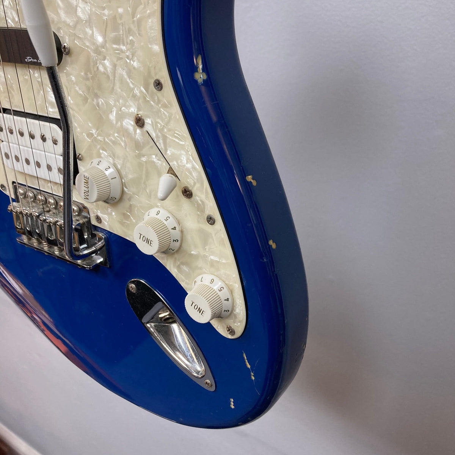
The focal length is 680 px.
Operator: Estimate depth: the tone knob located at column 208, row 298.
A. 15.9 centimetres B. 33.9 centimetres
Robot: B
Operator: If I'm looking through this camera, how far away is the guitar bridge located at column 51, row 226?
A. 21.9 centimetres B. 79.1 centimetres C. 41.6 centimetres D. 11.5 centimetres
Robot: C
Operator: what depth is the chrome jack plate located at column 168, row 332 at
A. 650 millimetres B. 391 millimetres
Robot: B
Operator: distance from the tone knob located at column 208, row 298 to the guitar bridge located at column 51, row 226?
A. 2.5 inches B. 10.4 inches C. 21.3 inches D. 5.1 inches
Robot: D
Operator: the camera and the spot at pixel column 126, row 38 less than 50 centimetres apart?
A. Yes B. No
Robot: A
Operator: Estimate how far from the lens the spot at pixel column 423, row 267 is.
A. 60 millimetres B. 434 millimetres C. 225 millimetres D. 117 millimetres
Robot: B
